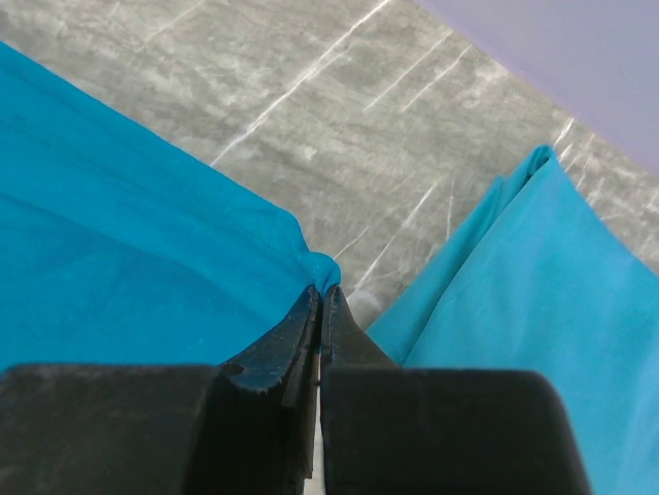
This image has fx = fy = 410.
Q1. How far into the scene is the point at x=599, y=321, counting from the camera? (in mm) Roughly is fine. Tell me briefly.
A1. In this image, the depth of the point at x=599, y=321 is roughly 278 mm.

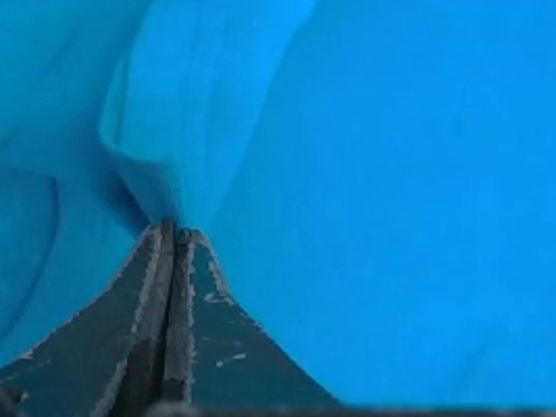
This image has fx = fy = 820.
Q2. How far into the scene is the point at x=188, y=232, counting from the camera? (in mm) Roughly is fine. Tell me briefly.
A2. In this image, the depth of the point at x=188, y=232 is roughly 142 mm.

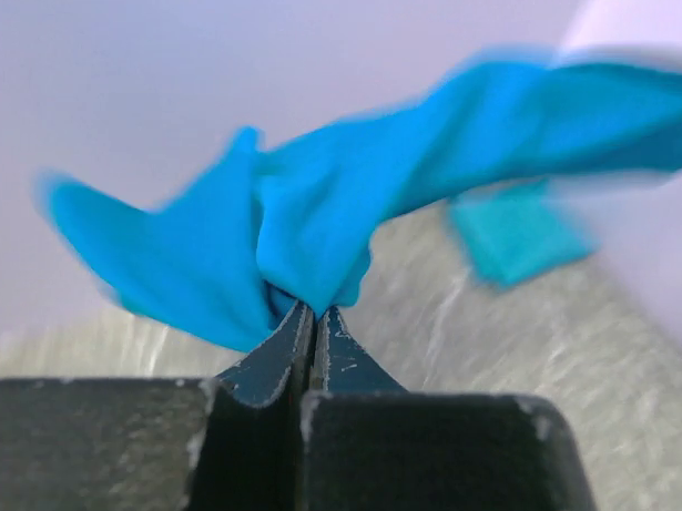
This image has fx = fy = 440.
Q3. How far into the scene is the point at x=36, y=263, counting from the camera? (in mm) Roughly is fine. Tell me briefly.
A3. In this image, the depth of the point at x=36, y=263 is roughly 522 mm.

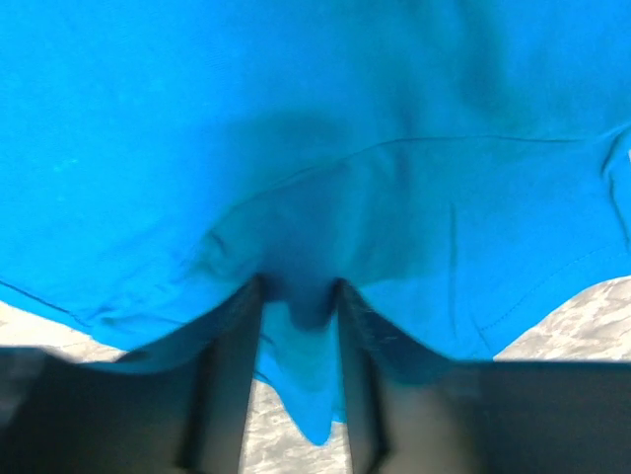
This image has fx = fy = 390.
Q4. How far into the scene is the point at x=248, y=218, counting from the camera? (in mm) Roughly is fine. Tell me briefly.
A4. In this image, the depth of the point at x=248, y=218 is roughly 135 mm.

